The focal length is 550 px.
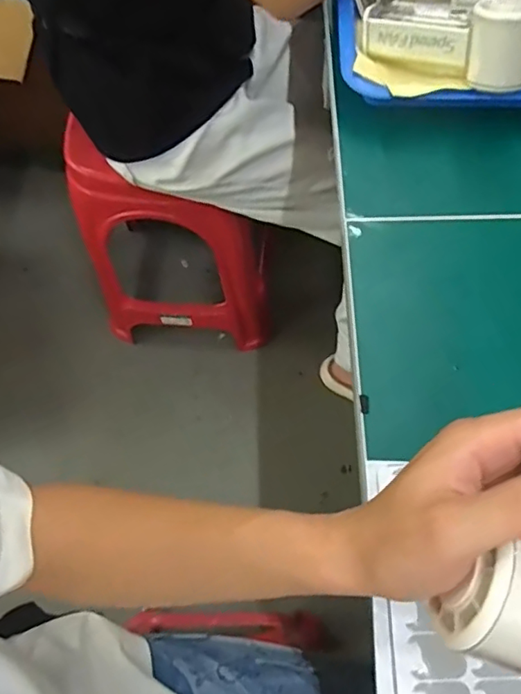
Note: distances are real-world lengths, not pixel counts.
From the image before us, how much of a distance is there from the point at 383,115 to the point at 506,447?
39.0cm

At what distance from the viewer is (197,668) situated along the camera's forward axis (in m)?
0.446

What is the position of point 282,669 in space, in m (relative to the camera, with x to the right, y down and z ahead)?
(0.021, 0.305, 0.499)

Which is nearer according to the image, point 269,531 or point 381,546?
point 381,546

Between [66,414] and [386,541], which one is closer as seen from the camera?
[386,541]

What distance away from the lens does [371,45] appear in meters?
0.517

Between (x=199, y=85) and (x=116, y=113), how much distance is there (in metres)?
0.116

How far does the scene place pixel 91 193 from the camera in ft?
2.991

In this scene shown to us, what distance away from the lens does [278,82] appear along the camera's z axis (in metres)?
0.852

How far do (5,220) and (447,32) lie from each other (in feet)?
4.158

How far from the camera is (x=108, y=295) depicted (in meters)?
1.106

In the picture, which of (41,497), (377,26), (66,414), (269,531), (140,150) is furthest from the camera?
(66,414)

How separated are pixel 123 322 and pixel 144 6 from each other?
1.984ft

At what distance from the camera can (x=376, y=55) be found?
1.710 feet

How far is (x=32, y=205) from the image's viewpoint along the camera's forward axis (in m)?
1.471

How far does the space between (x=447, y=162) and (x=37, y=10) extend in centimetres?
48.9

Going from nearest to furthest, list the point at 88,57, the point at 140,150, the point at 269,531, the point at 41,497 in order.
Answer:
the point at 269,531
the point at 41,497
the point at 88,57
the point at 140,150

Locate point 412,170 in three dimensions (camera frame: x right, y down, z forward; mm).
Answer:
(147, -167, 531)

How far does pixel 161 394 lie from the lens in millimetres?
1216

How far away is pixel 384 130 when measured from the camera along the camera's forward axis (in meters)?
0.520

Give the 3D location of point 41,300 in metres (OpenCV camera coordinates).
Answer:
(-0.508, -0.103, 1.375)

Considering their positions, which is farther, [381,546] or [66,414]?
[66,414]

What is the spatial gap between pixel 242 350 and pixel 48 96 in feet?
2.128
